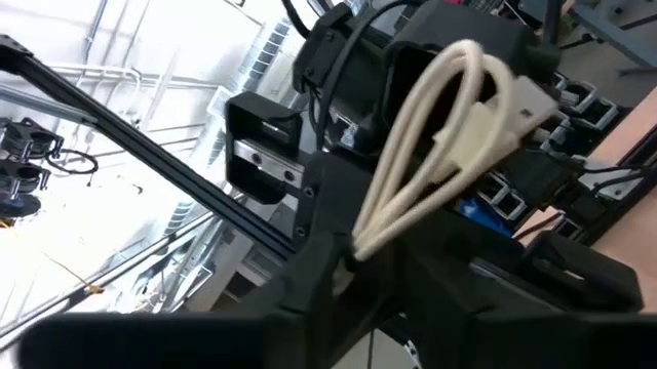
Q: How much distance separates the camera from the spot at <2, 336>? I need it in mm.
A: 2974 millimetres
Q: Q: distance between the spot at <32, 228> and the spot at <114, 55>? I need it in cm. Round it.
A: 153 centimetres
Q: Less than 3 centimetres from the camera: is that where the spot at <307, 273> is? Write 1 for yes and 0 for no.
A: 0
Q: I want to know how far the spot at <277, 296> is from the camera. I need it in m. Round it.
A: 0.06 metres
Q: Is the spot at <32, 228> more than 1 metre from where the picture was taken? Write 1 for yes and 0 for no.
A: 1
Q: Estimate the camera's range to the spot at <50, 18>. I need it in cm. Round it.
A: 200 centimetres
